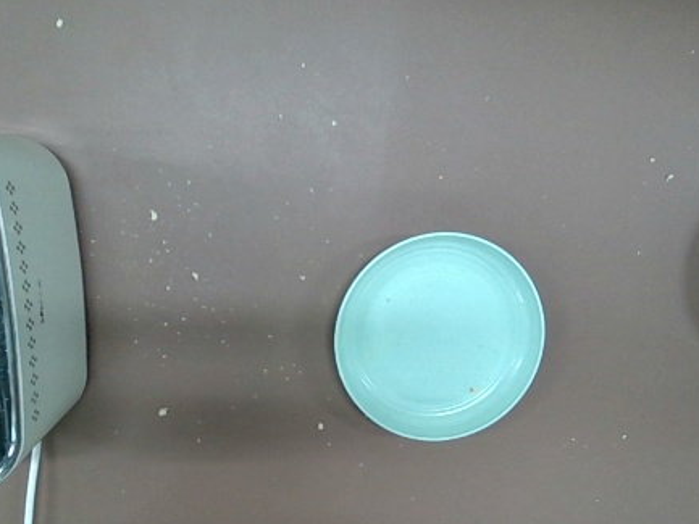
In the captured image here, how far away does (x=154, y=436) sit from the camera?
579 mm

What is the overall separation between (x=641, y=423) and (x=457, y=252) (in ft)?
0.878

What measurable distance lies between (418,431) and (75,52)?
1.520ft

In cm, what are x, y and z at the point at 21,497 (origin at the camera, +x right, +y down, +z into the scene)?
(-31.7, 22.7, 56.7)

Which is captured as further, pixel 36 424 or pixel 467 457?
pixel 467 457

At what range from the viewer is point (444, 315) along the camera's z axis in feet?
1.969

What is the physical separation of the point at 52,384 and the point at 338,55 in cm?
36.6

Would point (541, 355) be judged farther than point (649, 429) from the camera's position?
No

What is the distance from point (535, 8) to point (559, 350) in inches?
12.50

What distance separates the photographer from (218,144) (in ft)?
1.845

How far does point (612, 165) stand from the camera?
0.609 m

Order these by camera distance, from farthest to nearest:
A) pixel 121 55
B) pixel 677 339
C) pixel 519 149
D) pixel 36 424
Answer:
1. pixel 677 339
2. pixel 519 149
3. pixel 121 55
4. pixel 36 424

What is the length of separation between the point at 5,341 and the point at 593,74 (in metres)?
0.538

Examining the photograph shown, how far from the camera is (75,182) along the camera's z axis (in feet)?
1.799

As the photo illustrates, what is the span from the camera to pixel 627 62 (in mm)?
601

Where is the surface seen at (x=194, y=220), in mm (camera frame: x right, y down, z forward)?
(-141, -38, 566)

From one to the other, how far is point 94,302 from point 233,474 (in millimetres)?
213

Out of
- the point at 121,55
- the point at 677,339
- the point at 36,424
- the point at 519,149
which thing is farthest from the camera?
the point at 677,339

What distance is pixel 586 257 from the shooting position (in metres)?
0.616

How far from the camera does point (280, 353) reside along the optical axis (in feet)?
1.928

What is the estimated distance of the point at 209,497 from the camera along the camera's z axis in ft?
1.944

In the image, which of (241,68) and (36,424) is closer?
(36,424)

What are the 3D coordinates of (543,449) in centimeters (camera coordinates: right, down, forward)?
(19.6, 19.0, 63.1)
